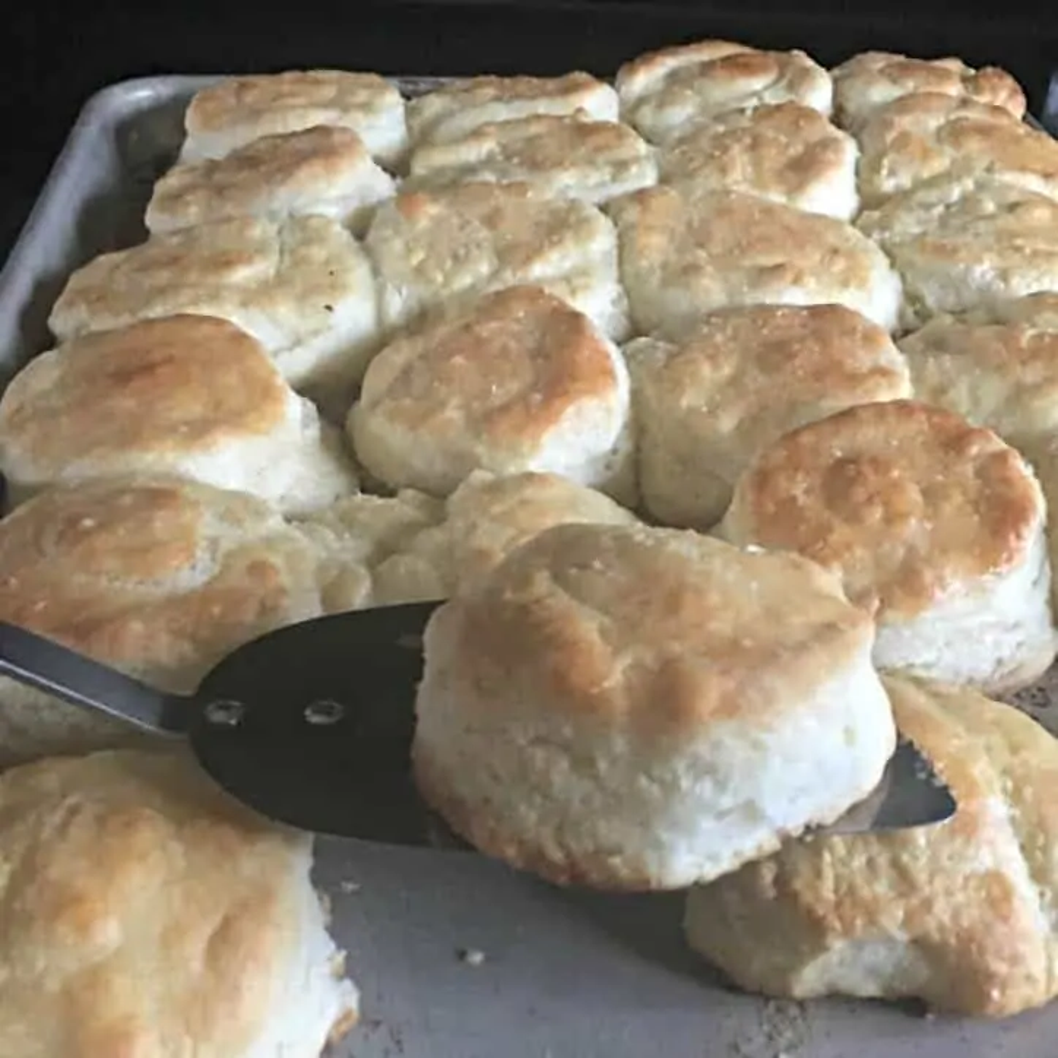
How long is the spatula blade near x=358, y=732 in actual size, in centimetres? 12.3 cm
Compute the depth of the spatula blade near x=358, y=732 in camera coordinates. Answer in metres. 0.417 m
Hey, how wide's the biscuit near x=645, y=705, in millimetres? 70 mm
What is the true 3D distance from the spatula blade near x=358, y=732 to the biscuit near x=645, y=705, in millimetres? 57 mm
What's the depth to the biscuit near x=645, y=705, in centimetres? 38.2 cm
